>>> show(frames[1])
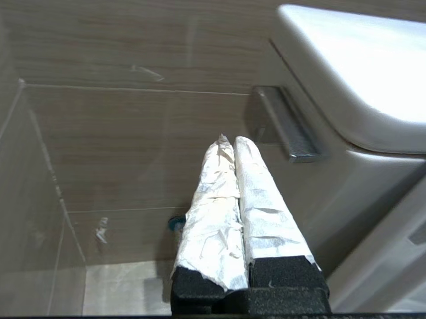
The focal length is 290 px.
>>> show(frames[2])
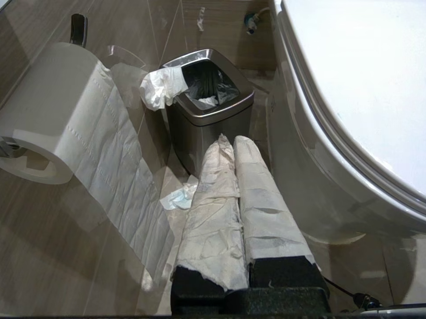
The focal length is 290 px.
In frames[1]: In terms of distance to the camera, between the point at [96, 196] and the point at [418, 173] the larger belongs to the point at [96, 196].
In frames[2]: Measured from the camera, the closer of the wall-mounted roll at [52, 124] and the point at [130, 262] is the wall-mounted roll at [52, 124].
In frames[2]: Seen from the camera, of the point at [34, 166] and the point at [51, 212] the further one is the point at [51, 212].
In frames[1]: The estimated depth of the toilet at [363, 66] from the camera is 19cm.
